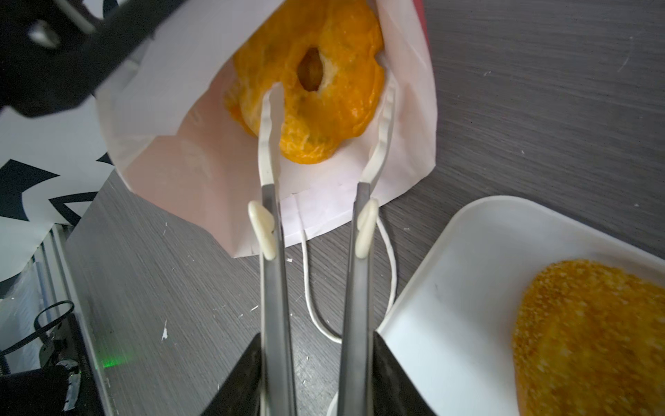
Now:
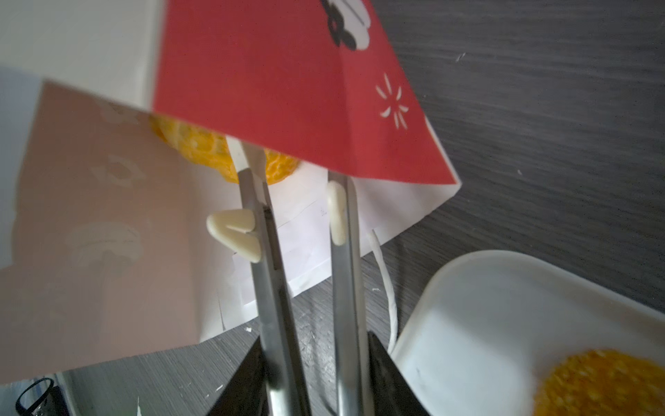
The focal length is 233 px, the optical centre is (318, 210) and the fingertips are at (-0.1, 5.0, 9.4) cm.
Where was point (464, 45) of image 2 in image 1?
[490, 66]
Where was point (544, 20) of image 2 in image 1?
[547, 57]
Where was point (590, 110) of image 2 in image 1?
[574, 116]
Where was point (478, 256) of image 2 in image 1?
[488, 200]
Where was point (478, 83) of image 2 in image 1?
[498, 92]
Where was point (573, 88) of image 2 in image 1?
[564, 102]
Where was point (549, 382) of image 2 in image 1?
[535, 285]
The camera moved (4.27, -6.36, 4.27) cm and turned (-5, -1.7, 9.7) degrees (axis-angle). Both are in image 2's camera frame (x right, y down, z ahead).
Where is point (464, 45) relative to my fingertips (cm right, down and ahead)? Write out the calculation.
Match in image 1: (490, 66)
Lens distortion: small
With the camera's turn undone = (490, 66) rotated by (5, 1.7, -9.7) degrees = (482, 2)
Parallax in y = 2 - 45 = -43 px
Pixels from centre = 2 - 210 = -208 px
Depth = (focal length * move down - pixels from centre * move ahead) / parallax = (233 * (-6.36) - (-208) * 4.27) / (-43) = (-1481.88 - (-888.16)) / (-43) = -593.72 / (-43) = 13.8 cm
Right of the camera: about 8.7 cm
Down from the camera: about -9.1 cm
From the fingertips = (right, down, depth) - fingertips = (8.7, -9.1, 13.8) - (-0.1, 5.0, 9.4) = (8.8, -14.1, 4.4) cm
Would the fingertips close on that exact spot? no
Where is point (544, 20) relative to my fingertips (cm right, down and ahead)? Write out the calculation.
Match in image 1: (547, 57)
Lens distortion: small
With the camera's turn undone = (547, 57) rotated by (5, 1.7, -9.7) degrees = (545, -21)
Parallax in y = -21 - 20 = -41 px
Pixels from centre = -21 - 210 = -231 px
Depth = (focal length * move down - pixels from centre * move ahead) / parallax = (233 * (-6.36) - (-231) * 4.27) / (-41) = (-1481.88 - (-986.37)) / (-41) = -495.51 / (-41) = 12.1 cm
Right of the camera: about 11.8 cm
Down from the camera: about -9.2 cm
From the fingertips = (right, down, depth) - fingertips = (11.8, -9.2, 12.1) - (-0.1, 5.0, 9.4) = (11.9, -14.2, 2.7) cm
Would the fingertips close on that exact spot? no
